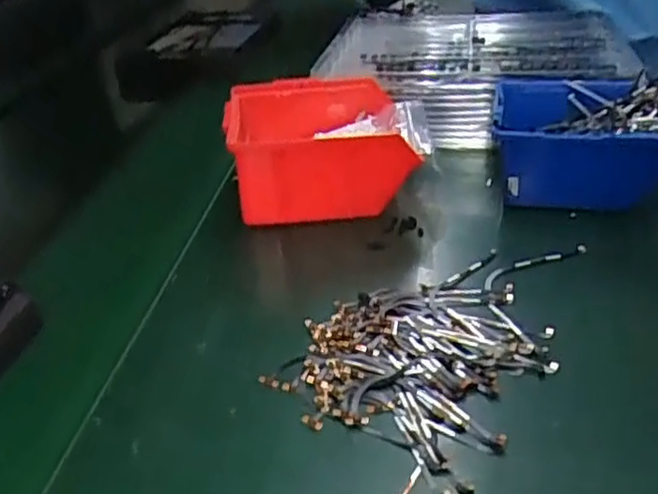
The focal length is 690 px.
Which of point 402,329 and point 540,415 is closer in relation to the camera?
point 540,415

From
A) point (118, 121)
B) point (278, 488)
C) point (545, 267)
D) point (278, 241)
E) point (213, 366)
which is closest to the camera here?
point (278, 488)

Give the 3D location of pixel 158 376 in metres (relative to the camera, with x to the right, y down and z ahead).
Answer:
(-0.091, 0.068, 0.367)

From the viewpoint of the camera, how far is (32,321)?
1.339 ft

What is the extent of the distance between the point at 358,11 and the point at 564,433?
0.749m

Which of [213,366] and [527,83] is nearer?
[213,366]

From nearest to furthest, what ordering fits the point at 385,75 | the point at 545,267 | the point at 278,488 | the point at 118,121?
the point at 278,488 → the point at 545,267 → the point at 385,75 → the point at 118,121

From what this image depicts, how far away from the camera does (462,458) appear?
0.306m

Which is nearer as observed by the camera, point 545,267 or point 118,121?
point 545,267

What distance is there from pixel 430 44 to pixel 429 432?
439 mm

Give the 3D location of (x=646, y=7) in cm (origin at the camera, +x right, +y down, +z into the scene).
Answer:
(31.6, -23.8, 68.9)

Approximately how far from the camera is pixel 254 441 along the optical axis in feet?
1.058

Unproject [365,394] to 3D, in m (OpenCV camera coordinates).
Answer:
(0.018, 0.074, 0.345)

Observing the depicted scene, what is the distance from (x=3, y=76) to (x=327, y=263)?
1.563 meters

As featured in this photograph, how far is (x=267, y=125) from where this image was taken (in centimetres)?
55.8

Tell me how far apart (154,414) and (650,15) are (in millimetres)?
630

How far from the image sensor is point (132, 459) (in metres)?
0.322

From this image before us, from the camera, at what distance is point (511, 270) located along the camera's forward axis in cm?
42.6

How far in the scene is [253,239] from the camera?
489 millimetres

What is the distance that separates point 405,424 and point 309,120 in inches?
12.12

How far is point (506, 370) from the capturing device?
1.157ft

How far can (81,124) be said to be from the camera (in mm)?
1823
